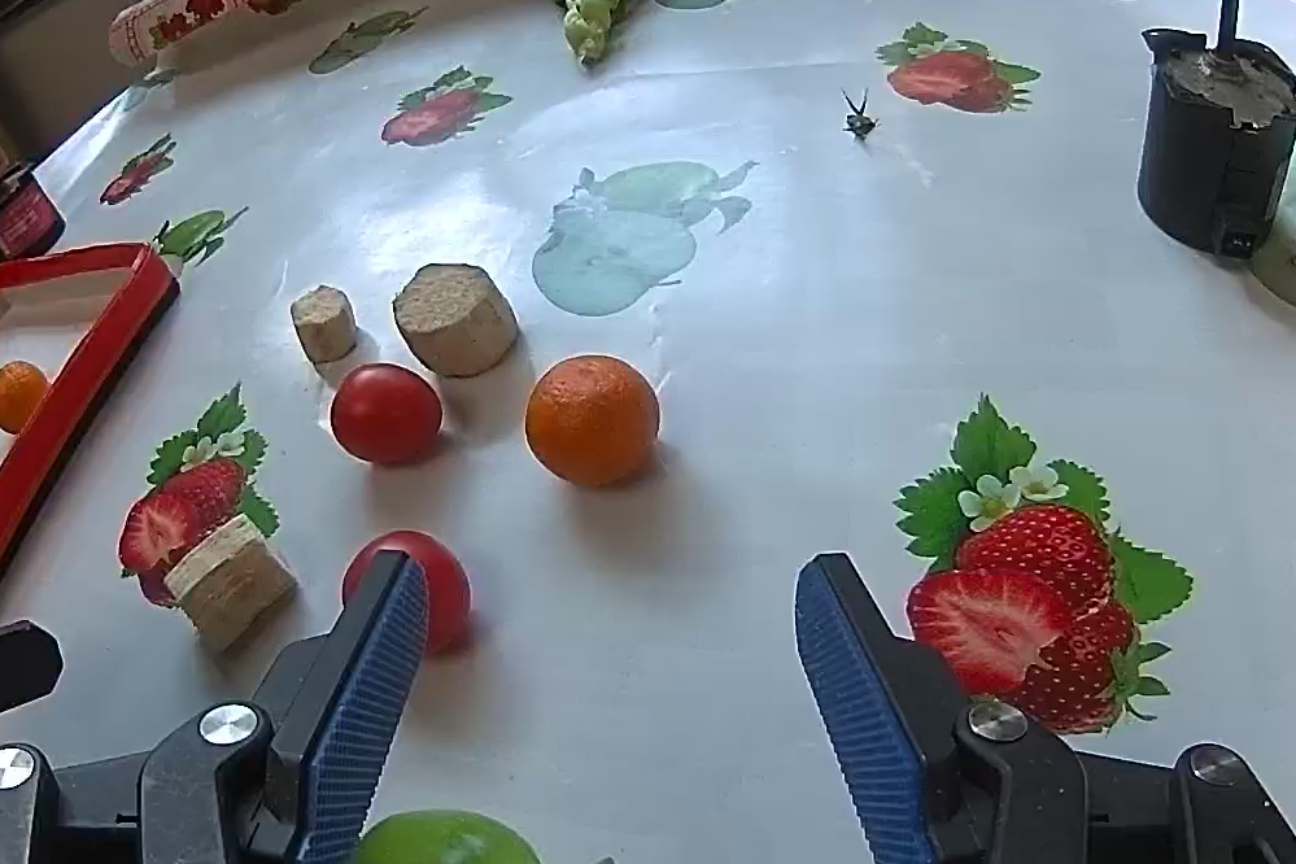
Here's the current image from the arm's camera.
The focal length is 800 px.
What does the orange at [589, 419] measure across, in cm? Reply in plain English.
The orange at [589, 419] has a width of 3.5 centimeters.
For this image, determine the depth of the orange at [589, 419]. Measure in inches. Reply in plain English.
The range from the camera to the orange at [589, 419] is 8.1 inches.
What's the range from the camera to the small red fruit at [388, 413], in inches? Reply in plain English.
From the viewpoint of this photo, the small red fruit at [388, 413] is 9.2 inches away.
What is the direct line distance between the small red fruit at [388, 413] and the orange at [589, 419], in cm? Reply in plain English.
As the crow flies, the small red fruit at [388, 413] to the orange at [589, 419] is 6.6 centimeters.
